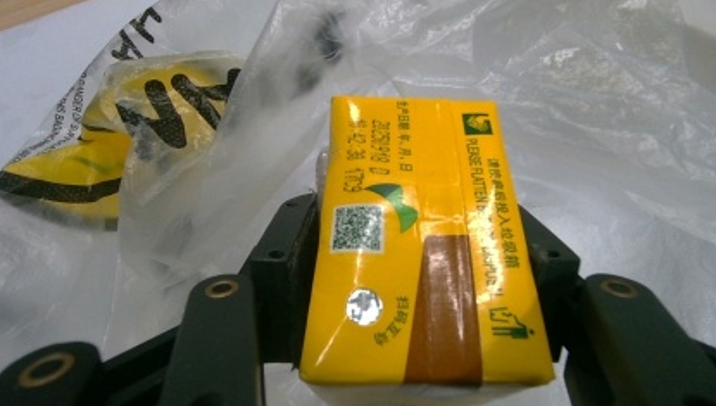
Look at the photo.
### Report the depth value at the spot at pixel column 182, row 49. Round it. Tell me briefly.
Around 15 centimeters.

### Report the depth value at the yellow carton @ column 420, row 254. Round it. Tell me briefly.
Around 8 centimeters.

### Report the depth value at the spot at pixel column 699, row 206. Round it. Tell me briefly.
Around 19 centimeters.

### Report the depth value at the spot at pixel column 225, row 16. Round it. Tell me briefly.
Around 15 centimeters.

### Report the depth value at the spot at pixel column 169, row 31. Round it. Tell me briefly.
Around 15 centimeters.

